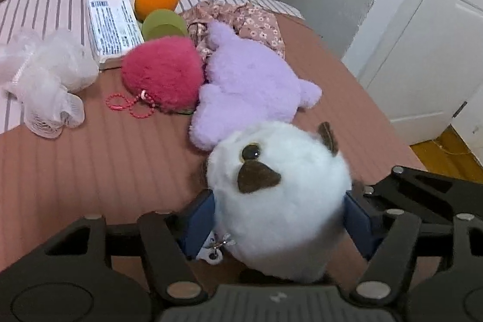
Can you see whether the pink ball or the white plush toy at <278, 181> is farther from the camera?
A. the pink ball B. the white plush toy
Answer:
A.
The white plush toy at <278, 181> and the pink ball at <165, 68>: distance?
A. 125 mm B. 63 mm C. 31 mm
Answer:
A.
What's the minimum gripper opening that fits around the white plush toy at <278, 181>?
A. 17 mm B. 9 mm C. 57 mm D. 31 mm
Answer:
C.
